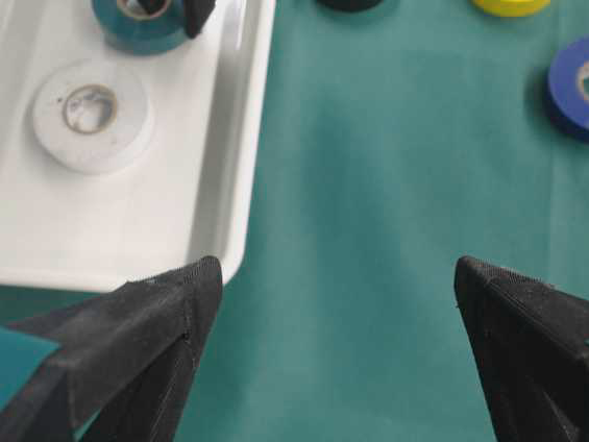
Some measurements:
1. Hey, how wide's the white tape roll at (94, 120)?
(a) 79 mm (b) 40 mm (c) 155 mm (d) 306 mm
(a) 79 mm
